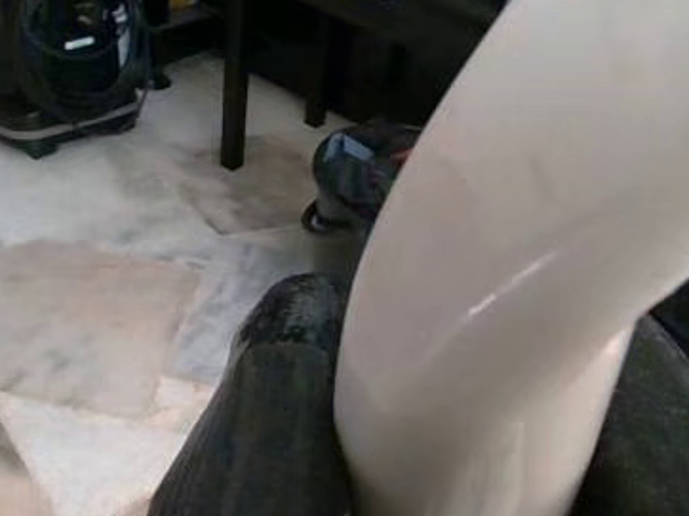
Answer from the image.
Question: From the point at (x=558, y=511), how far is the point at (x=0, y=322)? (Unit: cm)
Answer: 115.5

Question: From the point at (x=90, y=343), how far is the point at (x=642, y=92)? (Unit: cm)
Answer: 110.1

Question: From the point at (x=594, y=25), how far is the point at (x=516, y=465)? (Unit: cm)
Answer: 4.2

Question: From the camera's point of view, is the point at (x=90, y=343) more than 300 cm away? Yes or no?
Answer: No.

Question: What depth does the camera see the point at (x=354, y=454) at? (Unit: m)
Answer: 0.064

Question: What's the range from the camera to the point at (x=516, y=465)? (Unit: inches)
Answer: 2.4

